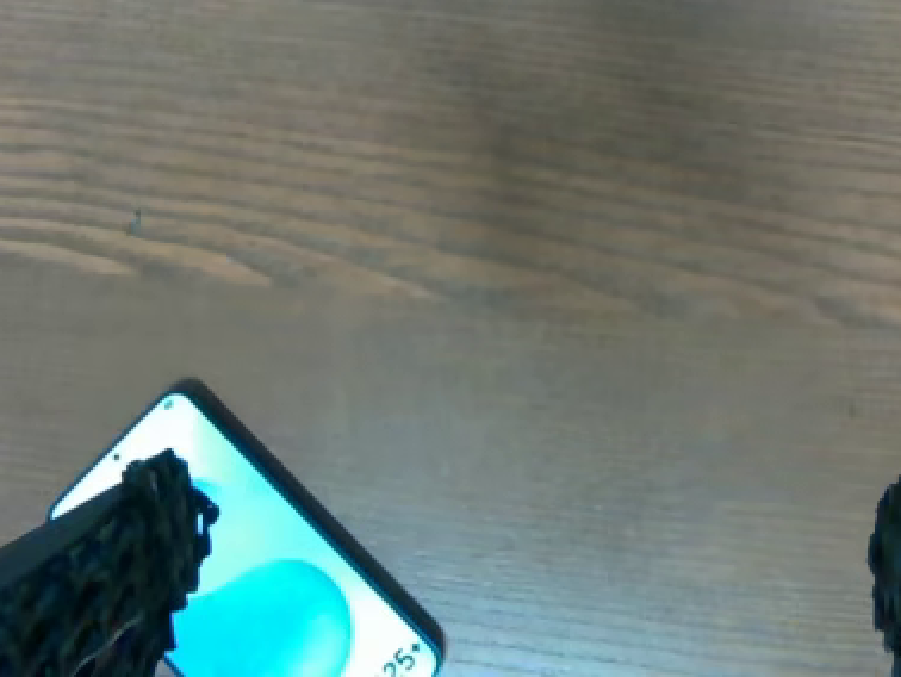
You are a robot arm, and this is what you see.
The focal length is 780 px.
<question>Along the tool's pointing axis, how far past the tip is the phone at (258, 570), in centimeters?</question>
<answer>Approx. 14.5 cm.</answer>
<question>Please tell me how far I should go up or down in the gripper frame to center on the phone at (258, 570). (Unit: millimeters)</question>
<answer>Shift 175 mm down.</answer>
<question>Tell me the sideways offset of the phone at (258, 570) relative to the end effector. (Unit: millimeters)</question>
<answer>About 109 mm to the left, I think.</answer>
